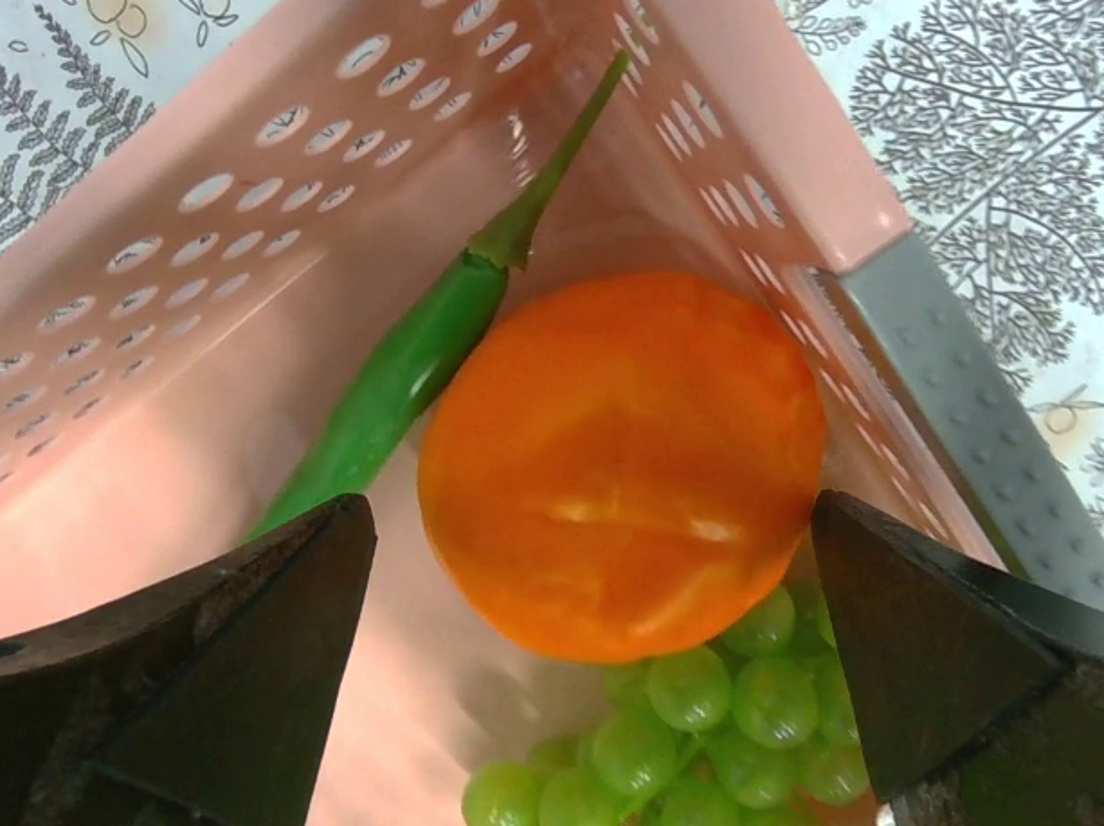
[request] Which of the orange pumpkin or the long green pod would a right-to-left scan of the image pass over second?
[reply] the long green pod
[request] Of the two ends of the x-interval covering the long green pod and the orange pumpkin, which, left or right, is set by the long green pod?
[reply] left
